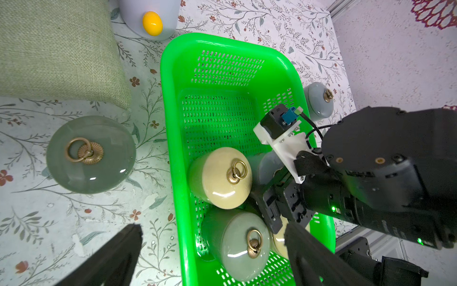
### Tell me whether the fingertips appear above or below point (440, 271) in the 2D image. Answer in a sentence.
The fingertips appear above point (440, 271) in the 2D image.

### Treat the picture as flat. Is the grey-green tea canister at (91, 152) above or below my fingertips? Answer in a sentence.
In the picture, the grey-green tea canister at (91, 152) is above the fingertips.

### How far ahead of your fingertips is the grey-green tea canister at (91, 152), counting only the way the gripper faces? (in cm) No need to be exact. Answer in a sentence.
The axial distance from the jaws to the grey-green tea canister at (91, 152) is 7 centimetres.

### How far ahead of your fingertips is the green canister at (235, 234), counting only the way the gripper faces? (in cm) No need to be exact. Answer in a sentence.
The axial distance from the jaws to the green canister at (235, 234) is 7 centimetres.

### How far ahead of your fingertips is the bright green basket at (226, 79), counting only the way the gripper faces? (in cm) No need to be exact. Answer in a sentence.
The axial distance from the jaws to the bright green basket at (226, 79) is 28 centimetres.

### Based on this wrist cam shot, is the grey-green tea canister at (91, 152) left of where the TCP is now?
yep

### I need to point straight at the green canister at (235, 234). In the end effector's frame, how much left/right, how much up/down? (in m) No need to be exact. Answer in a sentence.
In the gripper frame, pointing the fingers straight at the green canister at (235, 234) calls for a shift of 0.02 metres right and 0.11 metres down.

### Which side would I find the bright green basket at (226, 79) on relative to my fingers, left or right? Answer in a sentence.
To bring the tool in line with the bright green basket at (226, 79), nudge it right.

